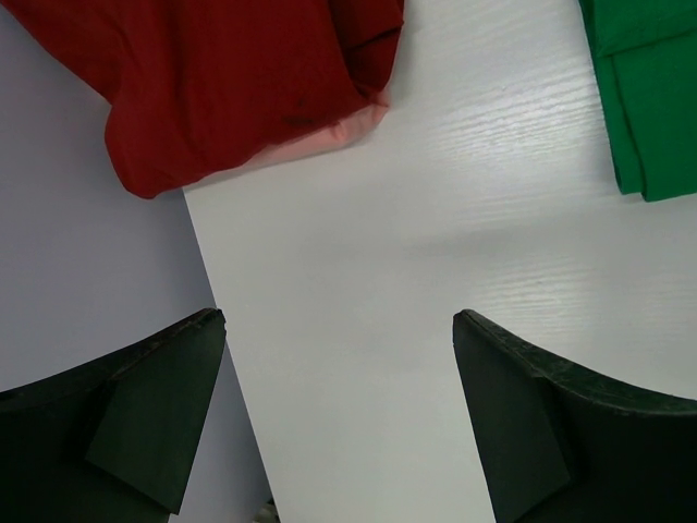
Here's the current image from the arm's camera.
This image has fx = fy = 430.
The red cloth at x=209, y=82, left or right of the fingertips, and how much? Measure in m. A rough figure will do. 0.08 m to the left
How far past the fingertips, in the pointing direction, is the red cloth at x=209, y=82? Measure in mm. 162 mm
